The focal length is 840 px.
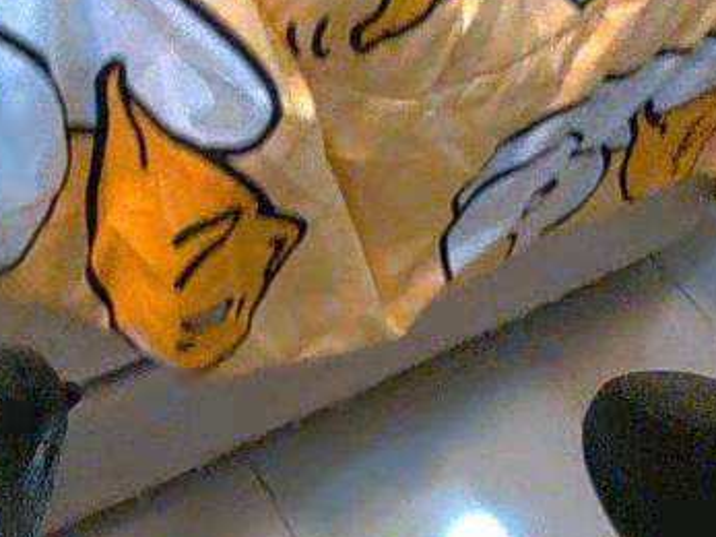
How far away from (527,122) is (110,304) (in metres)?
0.259

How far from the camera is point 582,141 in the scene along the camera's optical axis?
0.572m

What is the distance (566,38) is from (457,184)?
0.320 ft

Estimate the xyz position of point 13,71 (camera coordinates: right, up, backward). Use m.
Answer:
(-0.142, 0.082, -0.336)

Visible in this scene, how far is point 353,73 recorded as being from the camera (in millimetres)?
402

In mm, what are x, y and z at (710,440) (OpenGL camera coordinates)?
(33, -17, -82)

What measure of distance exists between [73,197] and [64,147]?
0.024 meters

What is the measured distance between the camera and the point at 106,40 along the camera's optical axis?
340 mm

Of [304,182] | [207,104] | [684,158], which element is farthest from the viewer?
[684,158]

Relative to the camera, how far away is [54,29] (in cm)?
33.9

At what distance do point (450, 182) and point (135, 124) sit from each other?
20.6 centimetres

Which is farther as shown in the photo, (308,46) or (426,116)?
(426,116)

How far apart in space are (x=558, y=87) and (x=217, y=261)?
9.06 inches

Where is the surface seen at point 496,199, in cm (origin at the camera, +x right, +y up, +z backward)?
(8.5, 4.3, -54.3)

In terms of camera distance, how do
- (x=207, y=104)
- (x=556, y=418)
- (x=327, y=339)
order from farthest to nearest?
(x=556, y=418)
(x=327, y=339)
(x=207, y=104)

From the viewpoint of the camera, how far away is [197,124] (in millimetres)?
346

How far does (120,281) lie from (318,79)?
0.136 metres

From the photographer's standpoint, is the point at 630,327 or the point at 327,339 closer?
the point at 327,339

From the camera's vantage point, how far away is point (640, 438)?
94 mm

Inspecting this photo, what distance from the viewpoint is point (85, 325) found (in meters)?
0.491

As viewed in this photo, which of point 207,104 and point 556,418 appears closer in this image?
point 207,104

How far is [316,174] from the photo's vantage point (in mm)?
406

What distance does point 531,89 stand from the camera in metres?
0.483
